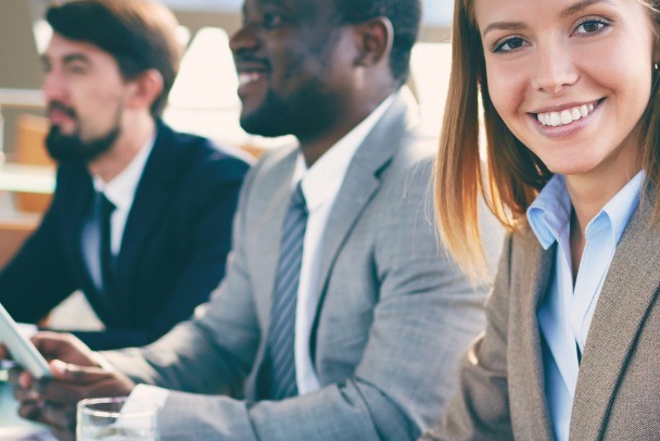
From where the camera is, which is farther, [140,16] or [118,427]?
[140,16]

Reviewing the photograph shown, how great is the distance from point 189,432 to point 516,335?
0.50 m

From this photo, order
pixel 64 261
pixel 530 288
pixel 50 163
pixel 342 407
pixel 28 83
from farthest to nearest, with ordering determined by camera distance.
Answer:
pixel 28 83
pixel 50 163
pixel 64 261
pixel 342 407
pixel 530 288

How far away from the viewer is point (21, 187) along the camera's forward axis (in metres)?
3.89

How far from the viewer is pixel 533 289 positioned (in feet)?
4.30

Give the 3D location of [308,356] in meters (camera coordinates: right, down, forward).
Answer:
(-0.04, 0.23, 1.84)

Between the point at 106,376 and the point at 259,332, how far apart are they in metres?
0.57

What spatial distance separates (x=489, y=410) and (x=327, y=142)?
0.80 meters

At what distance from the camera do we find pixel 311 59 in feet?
6.72

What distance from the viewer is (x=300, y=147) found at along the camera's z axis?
2138 mm

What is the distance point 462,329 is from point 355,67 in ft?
2.10

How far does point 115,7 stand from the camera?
292cm

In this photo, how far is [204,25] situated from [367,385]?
8071 mm

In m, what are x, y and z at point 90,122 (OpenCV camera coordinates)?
(-0.65, -0.27, 2.91)

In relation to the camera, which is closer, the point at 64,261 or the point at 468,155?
the point at 468,155

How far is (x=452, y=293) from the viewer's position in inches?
65.5

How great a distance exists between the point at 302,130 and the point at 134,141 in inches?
40.6

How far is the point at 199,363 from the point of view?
2.09 metres

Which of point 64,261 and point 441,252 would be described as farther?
point 64,261

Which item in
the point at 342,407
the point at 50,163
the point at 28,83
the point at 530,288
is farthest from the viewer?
the point at 28,83

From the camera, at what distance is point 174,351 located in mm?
2070

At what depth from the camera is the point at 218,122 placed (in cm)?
910

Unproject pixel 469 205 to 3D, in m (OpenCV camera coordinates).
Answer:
(0.19, -0.02, 1.44)
